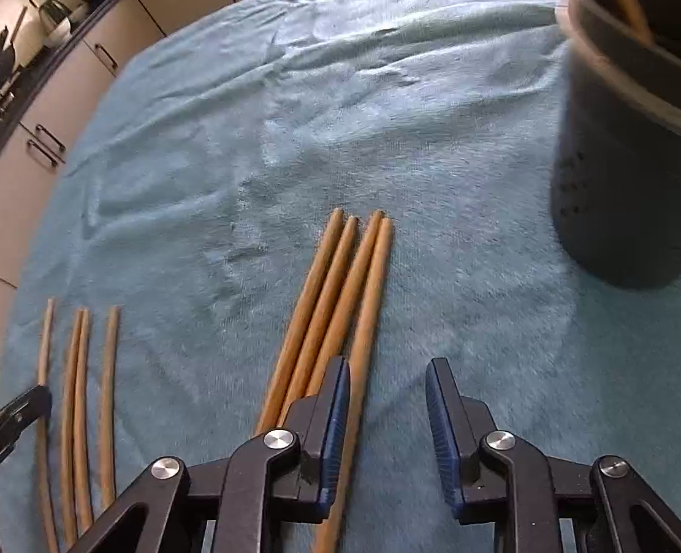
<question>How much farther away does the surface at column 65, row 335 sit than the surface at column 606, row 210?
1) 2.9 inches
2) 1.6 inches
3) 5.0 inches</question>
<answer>3</answer>
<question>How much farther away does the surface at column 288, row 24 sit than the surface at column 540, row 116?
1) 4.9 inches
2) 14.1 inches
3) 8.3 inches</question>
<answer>1</answer>
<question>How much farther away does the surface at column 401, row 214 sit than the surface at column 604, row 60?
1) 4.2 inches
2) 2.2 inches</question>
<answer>1</answer>
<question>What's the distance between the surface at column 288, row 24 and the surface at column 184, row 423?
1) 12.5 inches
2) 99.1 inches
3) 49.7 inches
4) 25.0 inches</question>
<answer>1</answer>
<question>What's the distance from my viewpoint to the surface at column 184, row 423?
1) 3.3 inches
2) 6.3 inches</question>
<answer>2</answer>
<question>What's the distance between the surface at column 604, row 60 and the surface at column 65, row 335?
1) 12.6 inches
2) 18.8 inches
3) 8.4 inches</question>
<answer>1</answer>
